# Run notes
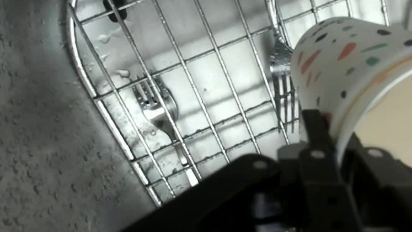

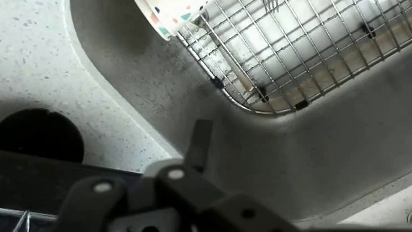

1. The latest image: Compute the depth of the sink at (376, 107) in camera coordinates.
559 millimeters
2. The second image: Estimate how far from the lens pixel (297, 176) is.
562 millimeters
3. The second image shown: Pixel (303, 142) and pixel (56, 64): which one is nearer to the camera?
pixel (56, 64)
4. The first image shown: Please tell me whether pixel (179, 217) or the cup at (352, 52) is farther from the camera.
the cup at (352, 52)
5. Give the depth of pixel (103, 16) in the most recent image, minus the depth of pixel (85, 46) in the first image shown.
137 millimeters
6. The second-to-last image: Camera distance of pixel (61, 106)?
287 millimeters
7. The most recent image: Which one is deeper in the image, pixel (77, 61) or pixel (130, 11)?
pixel (130, 11)
